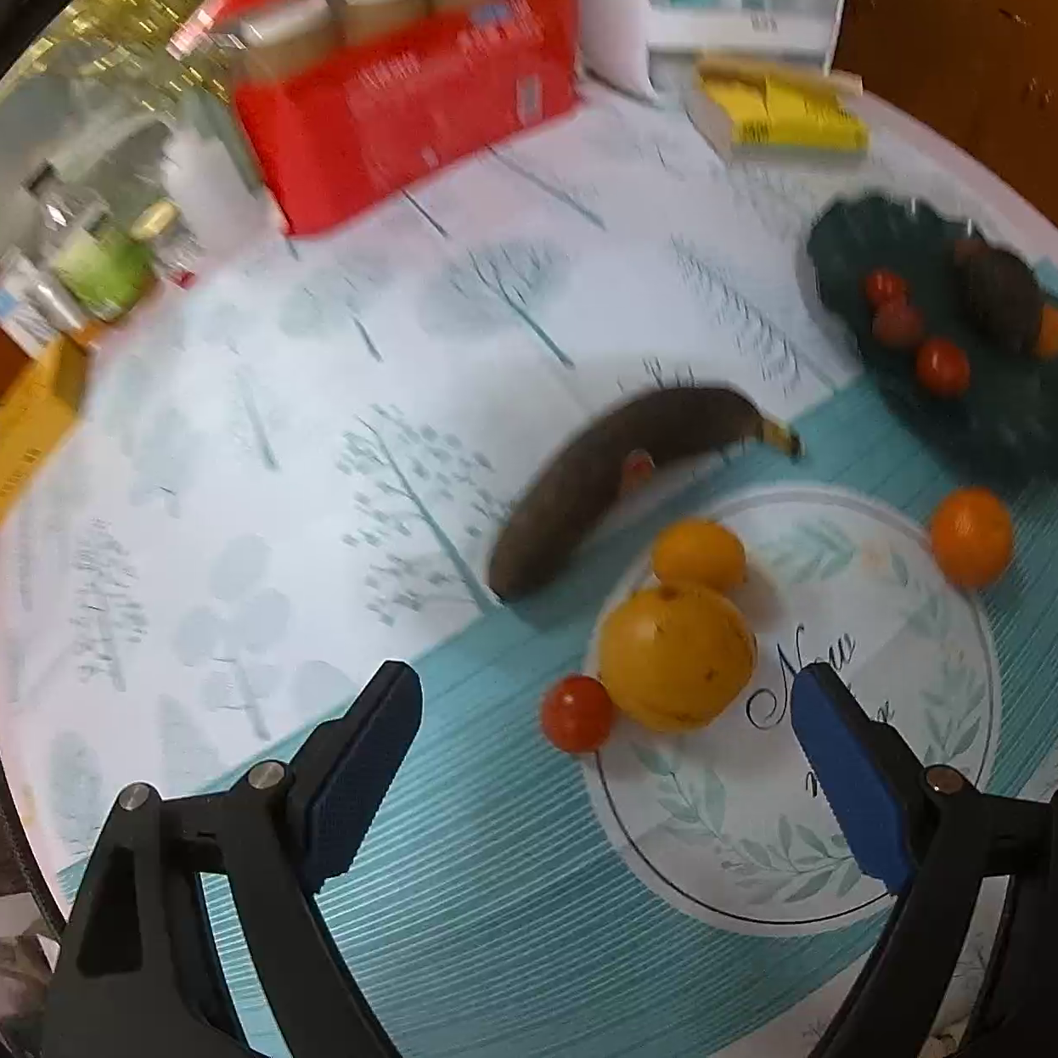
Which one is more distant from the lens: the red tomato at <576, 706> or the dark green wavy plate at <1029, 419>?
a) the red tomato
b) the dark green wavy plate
b
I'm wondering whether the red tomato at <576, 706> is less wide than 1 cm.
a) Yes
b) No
b
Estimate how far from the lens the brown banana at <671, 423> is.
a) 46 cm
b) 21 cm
b
